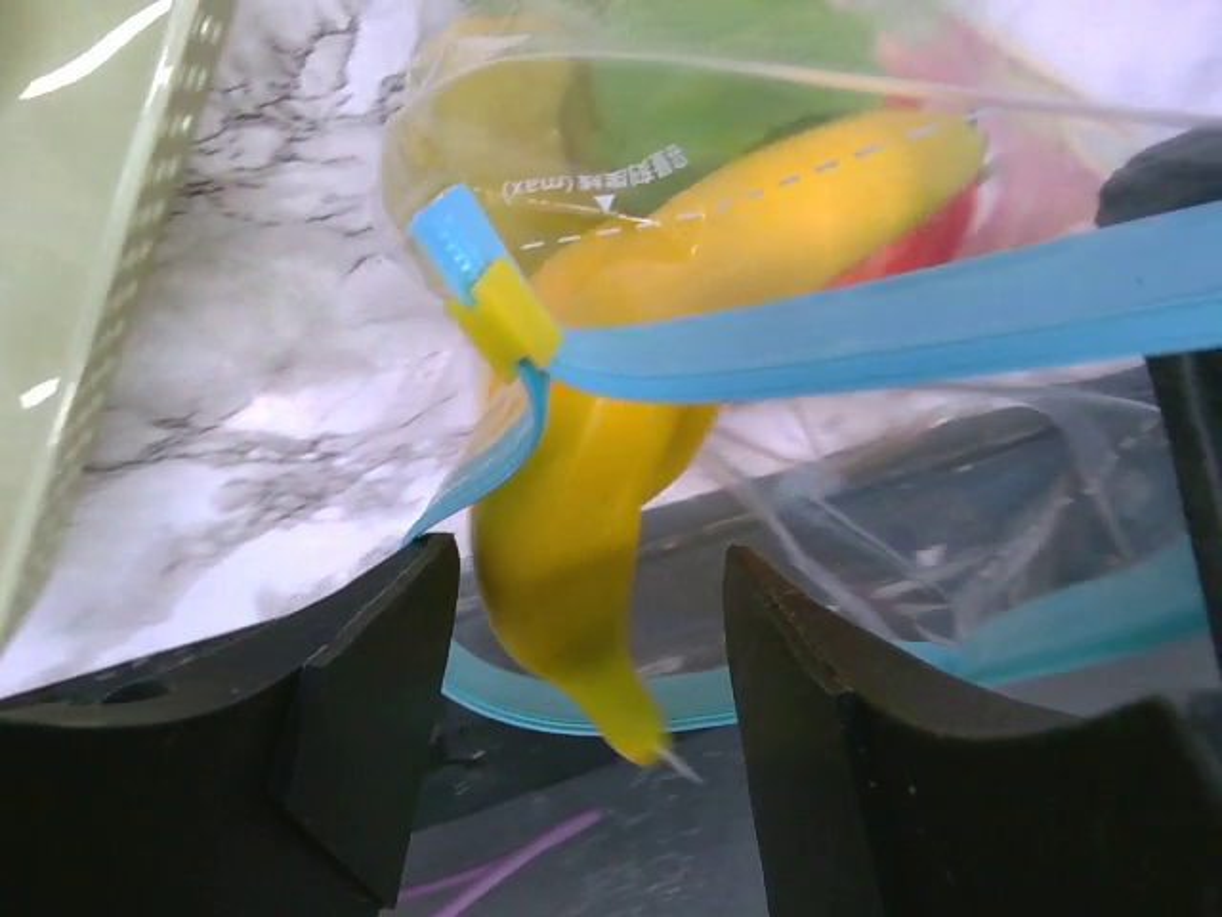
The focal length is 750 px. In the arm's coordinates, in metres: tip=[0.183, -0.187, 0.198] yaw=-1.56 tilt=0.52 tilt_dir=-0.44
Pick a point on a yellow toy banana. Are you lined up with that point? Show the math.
Yellow toy banana: pixel (575, 518)
Going straight down, the gripper lands at: (580, 552)
Gap right in the image ≈ -0.001 m
Gap up in the image ≈ 0.008 m
Image right, in the arm's axes = (cos(yaw), sin(yaw)) = (cos(-1.56), sin(-1.56)) = (0.011, -1.000)
Image up, in the arm's axes = (-sin(yaw), cos(yaw)) = (1.000, 0.011)
Move = gap right · image right + gap up · image up = -0.001 · (0.011, -1.000) + 0.008 · (1.000, 0.011) = (0.008, 0.001) m
Target = tip + move = (0.183, -0.187) + (0.008, 0.001) = (0.191, -0.186) m
Distance to move = √(0.008² + 0.001²) = 0.008 m
Lined up (within 0.02 m)? 0.008 < 0.02, so yes
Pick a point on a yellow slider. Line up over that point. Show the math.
Yellow slider: pixel (501, 316)
Going straight down, the gripper lands at: (580, 552)
Gap right in the image ≈ -0.014 m
Gap up in the image ≈ 0.050 m
Image right, in the arm's axes = (cos(yaw), sin(yaw)) = (cos(-1.56), sin(-1.56)) = (0.011, -1.000)
Image up, in the arm's axes = (-sin(yaw), cos(yaw)) = (1.000, 0.011)
Move = gap right · image right + gap up · image up = -0.014 · (0.011, -1.000) + 0.050 · (1.000, 0.011) = (0.050, 0.015) m
Target = tip + move = (0.183, -0.187) + (0.050, 0.015) = (0.233, -0.172) m
Distance to move = √(0.050² + 0.015²) = 0.052 m
Lined up before the move (within 0.02 m)? 0.052 ≥ 0.02, so no
